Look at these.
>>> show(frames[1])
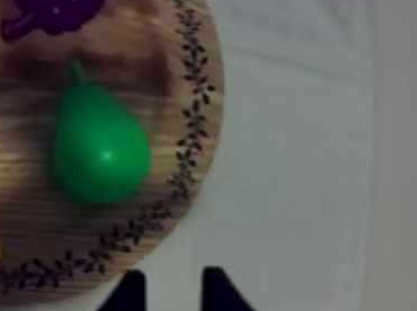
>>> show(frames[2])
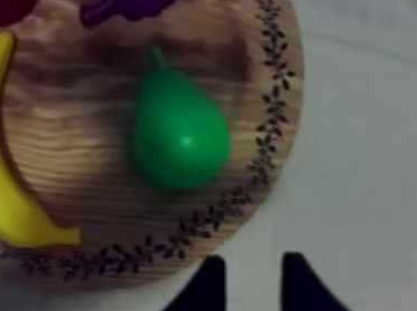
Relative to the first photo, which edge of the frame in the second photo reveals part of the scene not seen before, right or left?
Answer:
left
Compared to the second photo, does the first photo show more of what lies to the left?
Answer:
no
